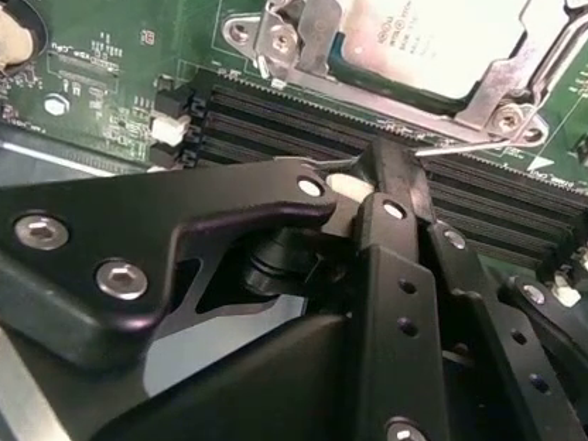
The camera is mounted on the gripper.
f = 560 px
> Depth check: which is nearer the camera, the point at (397, 376) or the point at (577, 143)?
The point at (397, 376).
> Tell me if the point at (321, 159) is beyond 10 centimetres from the camera. Yes or no?
Yes.
> Let me know the depth of the point at (81, 21). Give it in cm. Spell it out.
Seventeen centimetres.
> Could you check which is nearer to the camera, the point at (342, 84) or the point at (453, 383)?
The point at (453, 383).
> Estimate the real-world distance between the point at (81, 21) and the point at (342, 84). Give it in cm. Spell it out.
Eight centimetres.
